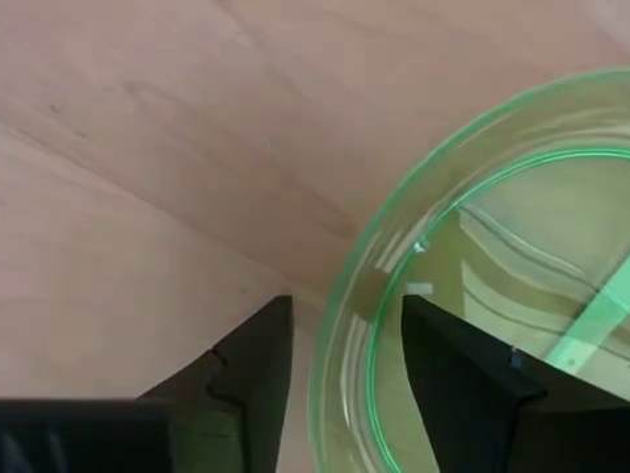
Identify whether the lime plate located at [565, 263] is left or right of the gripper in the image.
Should be right.
